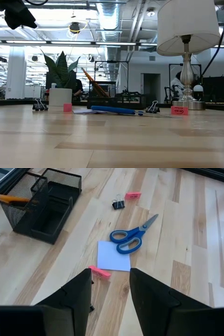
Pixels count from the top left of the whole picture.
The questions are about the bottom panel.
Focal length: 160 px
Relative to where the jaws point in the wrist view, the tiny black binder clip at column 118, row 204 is 16mm up.
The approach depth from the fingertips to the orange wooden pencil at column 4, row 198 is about 222mm.
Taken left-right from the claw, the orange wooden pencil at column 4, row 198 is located 188mm to the left.
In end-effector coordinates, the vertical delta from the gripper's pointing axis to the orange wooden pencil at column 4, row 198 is 42mm up.
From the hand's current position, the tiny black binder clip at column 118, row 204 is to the right.
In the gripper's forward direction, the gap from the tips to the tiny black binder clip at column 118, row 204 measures 385mm.
